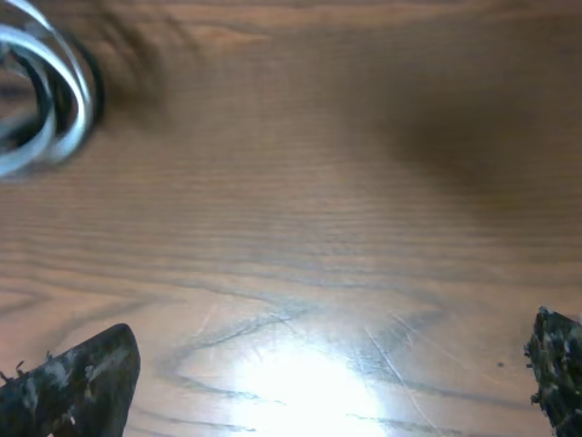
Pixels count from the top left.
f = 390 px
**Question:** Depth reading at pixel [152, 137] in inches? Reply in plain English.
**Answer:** Pixel [152, 137] sits about 11.1 inches away.

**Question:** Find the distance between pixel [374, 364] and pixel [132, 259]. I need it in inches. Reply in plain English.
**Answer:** Estimated: 6.9 inches.

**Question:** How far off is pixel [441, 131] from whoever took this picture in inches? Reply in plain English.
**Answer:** Maybe 9.2 inches.

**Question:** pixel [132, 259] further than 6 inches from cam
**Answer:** yes

